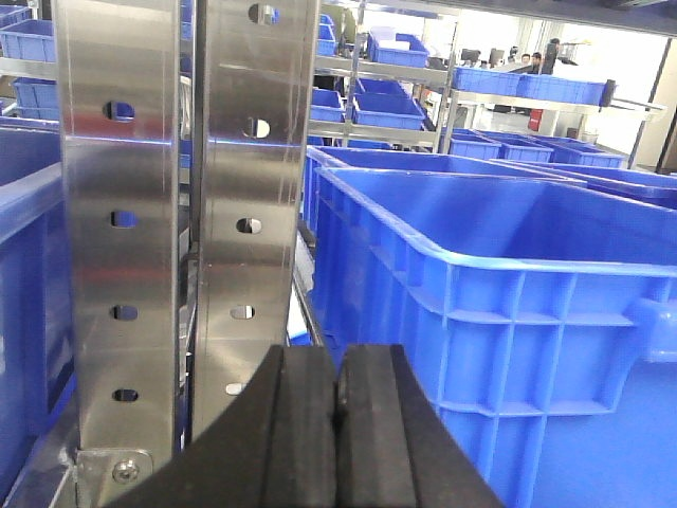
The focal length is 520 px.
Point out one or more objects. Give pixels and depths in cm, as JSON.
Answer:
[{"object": "large blue bin", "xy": [508, 307], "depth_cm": 25.8}, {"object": "steel rack post", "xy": [255, 212], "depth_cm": 26.0}]

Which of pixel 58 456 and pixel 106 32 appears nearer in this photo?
pixel 106 32

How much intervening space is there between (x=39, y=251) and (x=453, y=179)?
0.510m

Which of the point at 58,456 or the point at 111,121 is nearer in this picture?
the point at 111,121

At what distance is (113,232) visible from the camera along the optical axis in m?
0.248

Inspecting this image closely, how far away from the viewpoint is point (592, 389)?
28.4cm

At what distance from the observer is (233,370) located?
0.287 meters

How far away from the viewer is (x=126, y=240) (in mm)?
250

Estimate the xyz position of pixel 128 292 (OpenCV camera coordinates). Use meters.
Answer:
(-0.098, 0.030, 0.258)

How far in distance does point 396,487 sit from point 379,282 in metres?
0.253

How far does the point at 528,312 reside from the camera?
26.3 centimetres

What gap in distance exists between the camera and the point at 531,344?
0.267 meters

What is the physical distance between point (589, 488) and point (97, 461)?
0.883 feet

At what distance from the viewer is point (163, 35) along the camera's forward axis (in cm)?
21.5

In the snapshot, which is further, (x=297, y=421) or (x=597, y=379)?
(x=597, y=379)

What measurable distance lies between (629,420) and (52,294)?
1.036 feet

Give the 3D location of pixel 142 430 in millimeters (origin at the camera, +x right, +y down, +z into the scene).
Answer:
(-100, 106, 282)

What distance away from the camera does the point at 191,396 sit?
267mm
